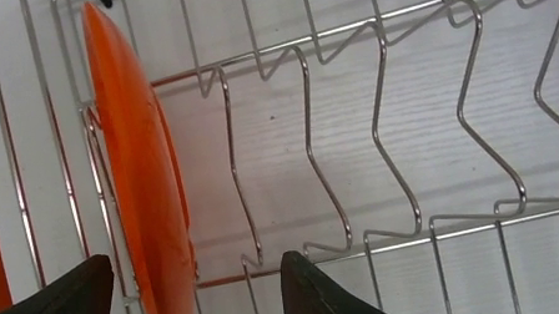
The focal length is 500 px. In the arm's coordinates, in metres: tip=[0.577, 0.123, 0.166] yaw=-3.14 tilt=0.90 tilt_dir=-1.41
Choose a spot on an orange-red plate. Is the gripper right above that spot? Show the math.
Orange-red plate: pixel (142, 208)
Where the gripper would land: (250, 235)
Gap right in the image: about -0.018 m
Gap up in the image: about 0.016 m
Image right, in the arm's axes = (cos(yaw), sin(yaw)) = (cos(-3.14), sin(-3.14)) = (-1.000, -0.002)
Image up, in the arm's axes = (-sin(yaw), cos(yaw)) = (0.002, -1.000)
Move = gap right * image right + gap up * image up = -0.018 * (-1.000, -0.002) + 0.016 * (0.002, -1.000) = (0.018, -0.016) m
New position = tip + move = (0.577, 0.123) + (0.018, -0.016) = (0.595, 0.107) m
Distance to move = sqrt(0.018^2 + (-0.016)^2) = 0.024 m
Lined up (within 0.02 m)? 0.024 >= 0.02, so no
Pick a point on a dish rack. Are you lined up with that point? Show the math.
Dish rack: pixel (373, 85)
Where the gripper would land: (250, 235)
Gap right in the image: about 0.067 m
Gap up in the image: about 0.080 m
Image right, in the arm's axes = (cos(yaw), sin(yaw)) = (cos(-3.14), sin(-3.14)) = (-1.000, -0.002)
Image up, in the arm's axes = (-sin(yaw), cos(yaw)) = (0.002, -1.000)
Move = gap right * image right + gap up * image up = 0.067 * (-1.000, -0.002) + 0.080 * (0.002, -1.000) = (-0.067, -0.080) m
New position = tip + move = (0.577, 0.123) + (-0.067, -0.080) = (0.510, 0.043) m
Distance to move = sqrt((-0.067)^2 + (-0.080)^2) = 0.104 m
Lined up (within 0.02 m)? 0.104 >= 0.02, so no
